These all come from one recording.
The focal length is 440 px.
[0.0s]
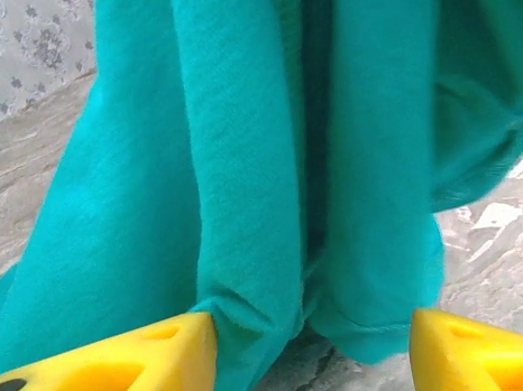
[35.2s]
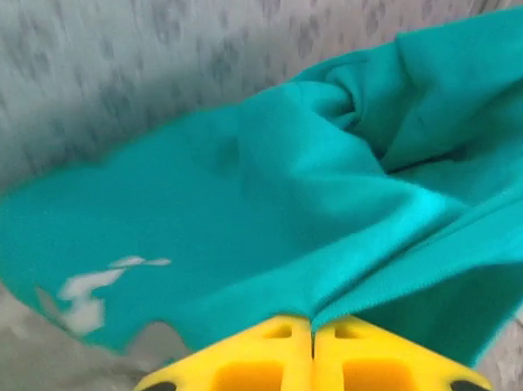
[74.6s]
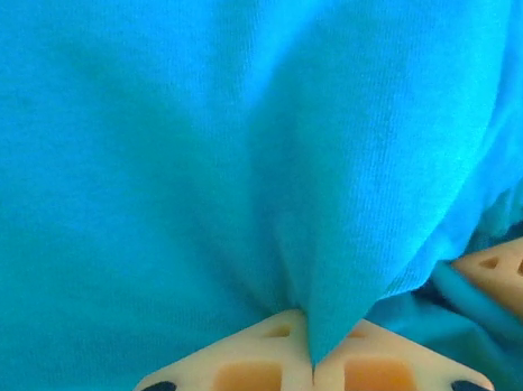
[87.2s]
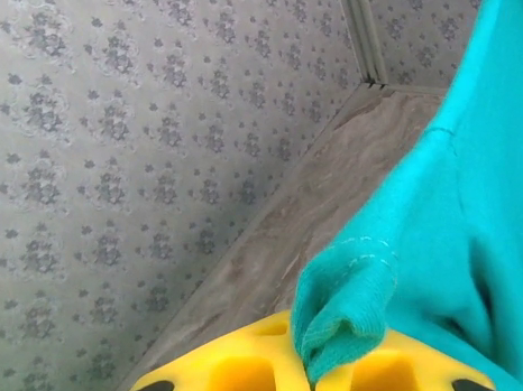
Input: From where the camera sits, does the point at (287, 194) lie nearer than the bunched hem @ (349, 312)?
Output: nope
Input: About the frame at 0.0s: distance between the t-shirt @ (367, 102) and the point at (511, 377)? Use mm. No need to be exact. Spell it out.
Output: fifty-three millimetres
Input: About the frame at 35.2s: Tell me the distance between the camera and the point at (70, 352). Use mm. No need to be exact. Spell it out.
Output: four hundred ninety-six millimetres
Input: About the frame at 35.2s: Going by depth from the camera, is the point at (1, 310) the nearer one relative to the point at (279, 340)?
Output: nope
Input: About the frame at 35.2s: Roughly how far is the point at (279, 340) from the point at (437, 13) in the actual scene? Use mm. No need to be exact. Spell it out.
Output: six hundred ninety-two millimetres
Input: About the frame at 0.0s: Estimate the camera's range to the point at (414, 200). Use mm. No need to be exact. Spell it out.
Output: ninety-two millimetres
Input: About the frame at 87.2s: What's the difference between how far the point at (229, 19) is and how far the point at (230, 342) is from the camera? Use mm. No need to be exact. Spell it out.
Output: six hundred two millimetres
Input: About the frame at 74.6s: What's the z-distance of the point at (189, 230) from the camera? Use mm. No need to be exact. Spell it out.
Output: ninety-nine millimetres
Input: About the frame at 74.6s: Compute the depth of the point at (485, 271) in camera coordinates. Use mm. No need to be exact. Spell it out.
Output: one hundred thirty-seven millimetres
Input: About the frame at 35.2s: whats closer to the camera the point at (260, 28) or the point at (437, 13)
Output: the point at (260, 28)
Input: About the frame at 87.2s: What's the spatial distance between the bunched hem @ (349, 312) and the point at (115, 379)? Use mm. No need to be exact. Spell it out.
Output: seven hundred four millimetres
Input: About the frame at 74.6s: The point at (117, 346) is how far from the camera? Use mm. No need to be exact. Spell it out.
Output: ninety-eight millimetres
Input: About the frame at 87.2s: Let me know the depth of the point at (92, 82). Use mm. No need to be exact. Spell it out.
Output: five hundred fifty-five millimetres
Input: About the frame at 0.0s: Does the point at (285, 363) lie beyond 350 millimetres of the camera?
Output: nope
